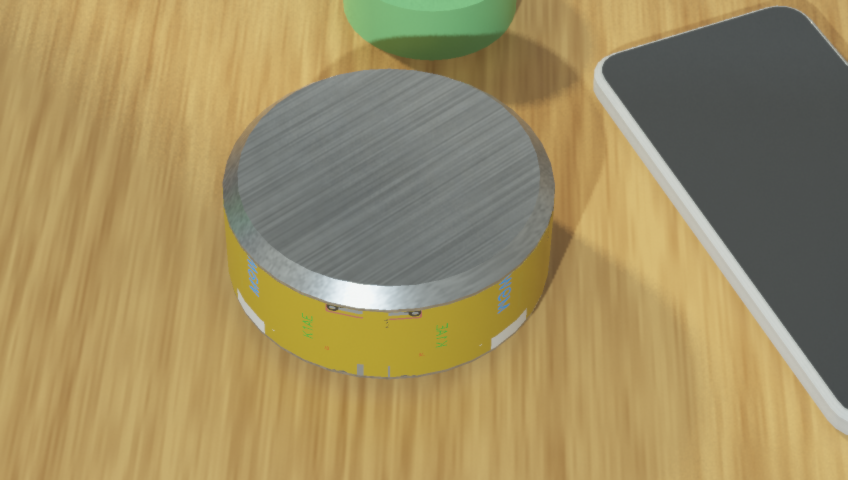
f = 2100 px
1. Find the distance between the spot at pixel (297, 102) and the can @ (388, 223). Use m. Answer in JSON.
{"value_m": 0.049}
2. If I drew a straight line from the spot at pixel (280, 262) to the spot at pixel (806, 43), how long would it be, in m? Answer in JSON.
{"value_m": 0.185}
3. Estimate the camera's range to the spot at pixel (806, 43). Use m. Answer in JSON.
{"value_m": 0.608}
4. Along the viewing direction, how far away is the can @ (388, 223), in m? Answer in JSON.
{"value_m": 0.521}
